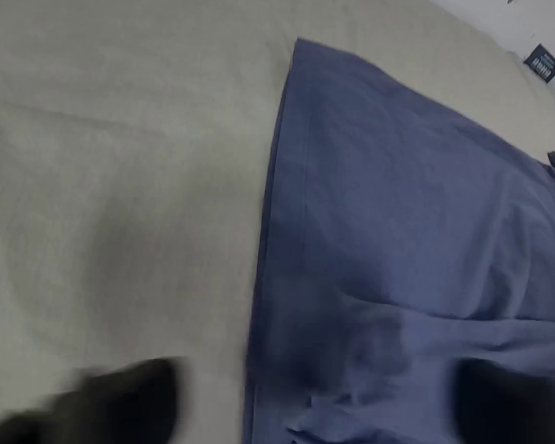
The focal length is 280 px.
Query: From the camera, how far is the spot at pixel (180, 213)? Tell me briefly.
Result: Seen from the camera, the spot at pixel (180, 213) lies at a depth of 0.149 meters.
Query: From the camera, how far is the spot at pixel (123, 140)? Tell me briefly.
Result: Seen from the camera, the spot at pixel (123, 140) lies at a depth of 0.159 meters.
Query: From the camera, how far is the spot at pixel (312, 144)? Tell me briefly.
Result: Seen from the camera, the spot at pixel (312, 144) lies at a depth of 0.183 meters.
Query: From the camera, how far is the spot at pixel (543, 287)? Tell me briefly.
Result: Seen from the camera, the spot at pixel (543, 287) lies at a depth of 0.192 meters.
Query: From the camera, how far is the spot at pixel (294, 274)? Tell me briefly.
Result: Seen from the camera, the spot at pixel (294, 274) lies at a depth of 0.148 meters.
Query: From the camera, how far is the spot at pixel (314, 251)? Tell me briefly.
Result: Seen from the camera, the spot at pixel (314, 251) lies at a depth of 0.154 meters.
